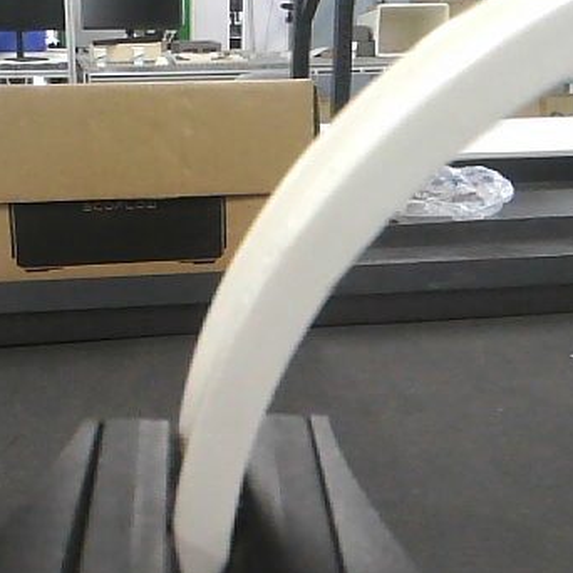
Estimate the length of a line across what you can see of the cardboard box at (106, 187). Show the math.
Actual span: about 20.8 cm
Edge pixels: (104, 84), (108, 274)
Apparent span = sqrt((108 - 104)^2 + (274 - 84)^2) = 190 px
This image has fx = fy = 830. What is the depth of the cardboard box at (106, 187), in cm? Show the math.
Depth = focal length * actual span / apparent span = 830 * 20.8 / 190 = 90.9 cm
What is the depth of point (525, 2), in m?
0.079
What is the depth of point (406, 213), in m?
1.373
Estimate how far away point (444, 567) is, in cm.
57.0
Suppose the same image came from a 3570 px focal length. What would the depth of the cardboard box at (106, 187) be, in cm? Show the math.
Depth = focal length * actual span / apparent span = 3570 * 20.8 / 190 = 390.8 cm
